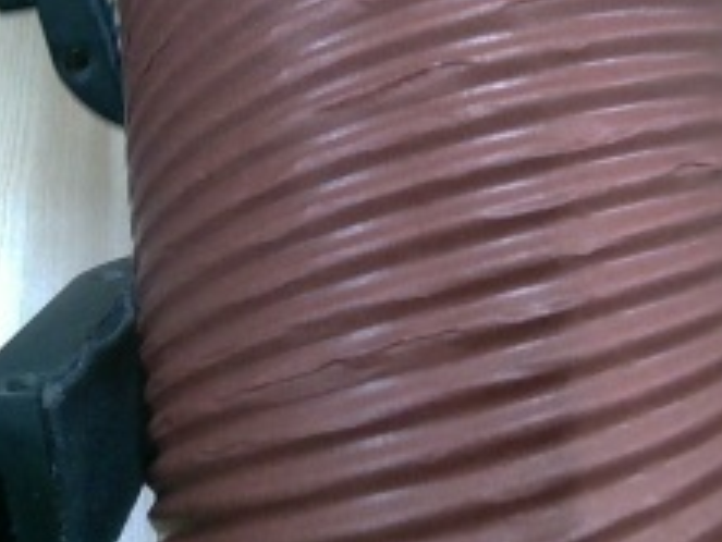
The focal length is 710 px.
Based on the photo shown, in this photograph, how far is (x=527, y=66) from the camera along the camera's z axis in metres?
0.055

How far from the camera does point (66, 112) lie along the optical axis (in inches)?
9.52

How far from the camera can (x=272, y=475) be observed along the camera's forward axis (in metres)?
0.061

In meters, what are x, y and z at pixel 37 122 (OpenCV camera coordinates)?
(-0.110, -0.051, 0.240)

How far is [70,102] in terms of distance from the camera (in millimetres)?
244

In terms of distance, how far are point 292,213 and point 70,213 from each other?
7.15 inches

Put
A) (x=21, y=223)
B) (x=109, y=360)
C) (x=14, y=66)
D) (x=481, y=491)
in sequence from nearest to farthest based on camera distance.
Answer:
(x=481, y=491) < (x=109, y=360) < (x=21, y=223) < (x=14, y=66)

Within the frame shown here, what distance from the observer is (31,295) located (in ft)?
0.672

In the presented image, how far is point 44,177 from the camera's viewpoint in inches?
8.97

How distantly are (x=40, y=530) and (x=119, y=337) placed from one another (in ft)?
0.067

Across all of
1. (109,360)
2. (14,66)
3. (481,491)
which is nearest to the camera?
(481,491)

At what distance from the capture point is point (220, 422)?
6.5cm

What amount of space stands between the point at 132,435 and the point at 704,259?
0.204 feet

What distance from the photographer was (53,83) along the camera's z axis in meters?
0.250

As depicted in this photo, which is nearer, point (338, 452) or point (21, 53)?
point (338, 452)

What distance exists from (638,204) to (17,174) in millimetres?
219

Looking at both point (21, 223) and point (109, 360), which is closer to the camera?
point (109, 360)

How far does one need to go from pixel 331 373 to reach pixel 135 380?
33 millimetres

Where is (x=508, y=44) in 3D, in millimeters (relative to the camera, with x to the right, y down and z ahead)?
(11, -18, 55)

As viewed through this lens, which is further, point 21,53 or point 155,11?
point 21,53

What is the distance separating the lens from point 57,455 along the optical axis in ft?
0.218

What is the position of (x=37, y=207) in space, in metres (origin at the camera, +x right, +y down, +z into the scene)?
(-0.101, -0.020, 0.222)
